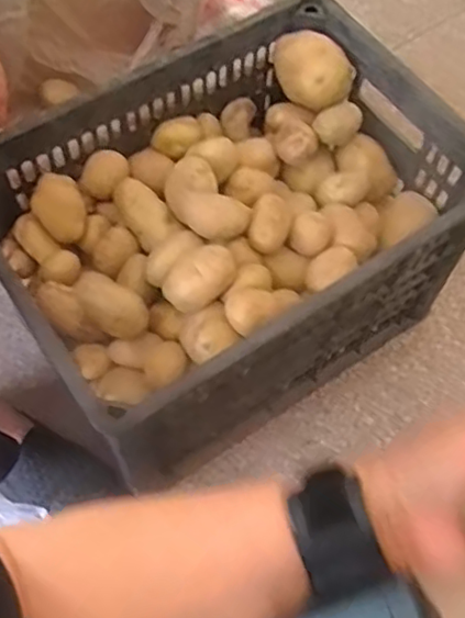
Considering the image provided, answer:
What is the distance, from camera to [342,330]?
753 millimetres

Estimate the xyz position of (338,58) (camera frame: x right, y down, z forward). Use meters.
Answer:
(0.119, -0.282, 0.758)

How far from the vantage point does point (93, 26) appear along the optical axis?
3.364 feet

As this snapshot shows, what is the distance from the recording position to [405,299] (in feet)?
2.614

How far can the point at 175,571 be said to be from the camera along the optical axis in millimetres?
292

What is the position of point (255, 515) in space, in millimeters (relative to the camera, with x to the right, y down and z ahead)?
(11, 98, 305)

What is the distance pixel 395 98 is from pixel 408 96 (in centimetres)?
1.5

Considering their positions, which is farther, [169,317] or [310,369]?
[310,369]

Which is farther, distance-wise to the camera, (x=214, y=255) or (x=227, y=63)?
(x=227, y=63)

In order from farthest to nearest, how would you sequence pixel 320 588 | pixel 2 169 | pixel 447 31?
pixel 447 31 > pixel 2 169 > pixel 320 588

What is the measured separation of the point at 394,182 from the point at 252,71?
0.225m

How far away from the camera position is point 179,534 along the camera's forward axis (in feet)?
0.982

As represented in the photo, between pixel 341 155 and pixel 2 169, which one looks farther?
pixel 341 155

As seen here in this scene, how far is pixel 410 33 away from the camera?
1.203 meters

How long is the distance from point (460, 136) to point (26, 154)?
1.513 feet

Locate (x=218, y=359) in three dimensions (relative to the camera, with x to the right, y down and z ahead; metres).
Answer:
(-0.013, 0.045, 0.570)

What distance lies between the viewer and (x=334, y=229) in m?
0.696

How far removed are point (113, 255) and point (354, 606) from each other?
514mm

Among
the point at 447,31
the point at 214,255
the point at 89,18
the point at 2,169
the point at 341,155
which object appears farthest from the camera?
the point at 447,31

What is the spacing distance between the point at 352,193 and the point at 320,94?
131 millimetres

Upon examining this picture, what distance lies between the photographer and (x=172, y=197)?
68.4 cm

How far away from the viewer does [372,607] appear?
0.264 m

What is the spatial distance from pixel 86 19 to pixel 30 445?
0.651 metres
